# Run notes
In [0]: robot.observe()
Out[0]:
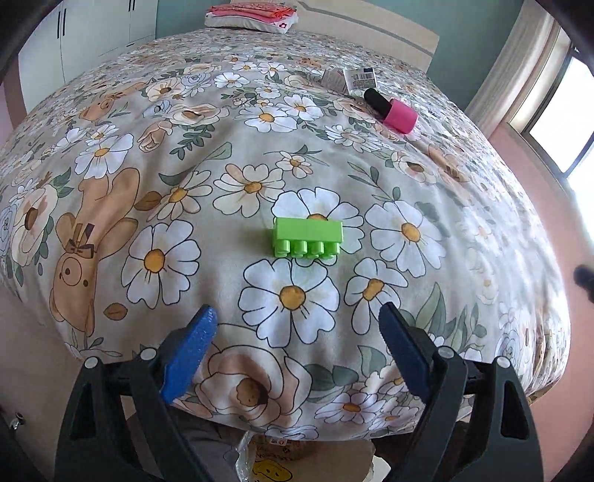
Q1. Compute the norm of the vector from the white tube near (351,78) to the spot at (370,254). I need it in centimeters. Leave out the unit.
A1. 39.8

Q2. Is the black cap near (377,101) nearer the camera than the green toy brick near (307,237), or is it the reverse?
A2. green toy brick

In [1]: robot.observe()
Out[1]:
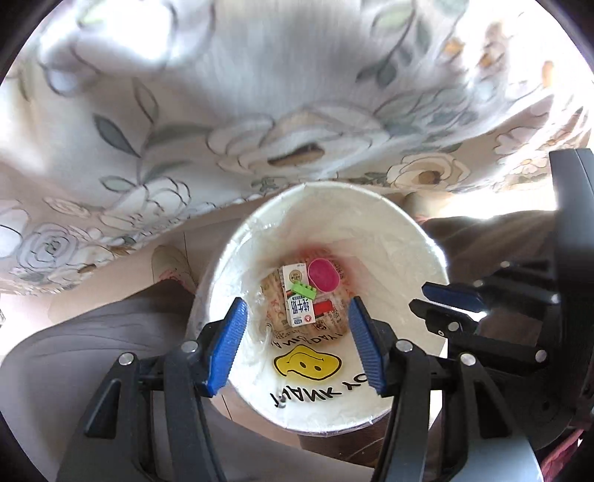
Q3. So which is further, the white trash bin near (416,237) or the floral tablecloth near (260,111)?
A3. white trash bin

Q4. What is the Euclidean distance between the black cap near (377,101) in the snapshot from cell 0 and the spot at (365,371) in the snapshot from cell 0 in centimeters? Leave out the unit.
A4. 44.9

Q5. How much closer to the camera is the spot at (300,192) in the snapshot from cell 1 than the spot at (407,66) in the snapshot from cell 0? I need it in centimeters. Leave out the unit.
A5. 100.2

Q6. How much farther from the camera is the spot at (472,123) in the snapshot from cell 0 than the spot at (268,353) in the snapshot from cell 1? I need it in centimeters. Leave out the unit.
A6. 44.7

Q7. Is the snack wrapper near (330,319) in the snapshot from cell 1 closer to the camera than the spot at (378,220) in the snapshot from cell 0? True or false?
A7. False

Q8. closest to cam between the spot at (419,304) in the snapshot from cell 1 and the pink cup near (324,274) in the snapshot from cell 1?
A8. spot at (419,304) in the snapshot from cell 1

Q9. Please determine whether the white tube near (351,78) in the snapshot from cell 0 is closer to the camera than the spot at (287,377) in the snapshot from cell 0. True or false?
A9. False

